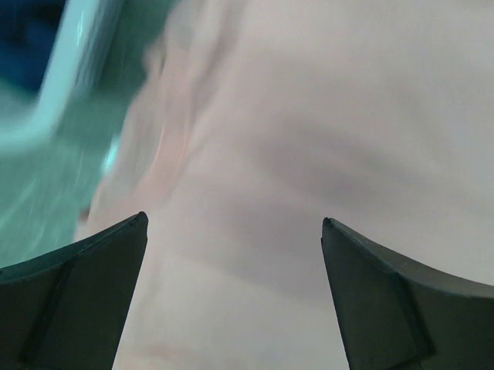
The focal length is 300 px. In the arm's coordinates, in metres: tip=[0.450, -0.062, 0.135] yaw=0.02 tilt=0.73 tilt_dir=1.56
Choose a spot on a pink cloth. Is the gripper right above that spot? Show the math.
Pink cloth: at (297, 112)
Spot straight below the gripper: (236, 185)
Error right in the image ≈ 0.051 m
Error up in the image ≈ 0.064 m
Image right, in the arm's axes = (cos(yaw), sin(yaw)) = (cos(0.02), sin(0.02)) = (1.000, 0.020)
Image up, in the arm's axes = (-sin(yaw), cos(yaw)) = (-0.020, 1.000)
Move = error right × image right + error up × image up = 0.051 × (1.000, 0.020) + 0.064 × (-0.020, 1.000) = (0.050, 0.065) m
Target = tip + move = (0.450, -0.062) + (0.050, 0.065) = (0.500, 0.003) m
Distance to move = √(0.050² + 0.065²) = 0.082 m
Lined up (within 0.02 m)? 0.082 ≥ 0.02, so no
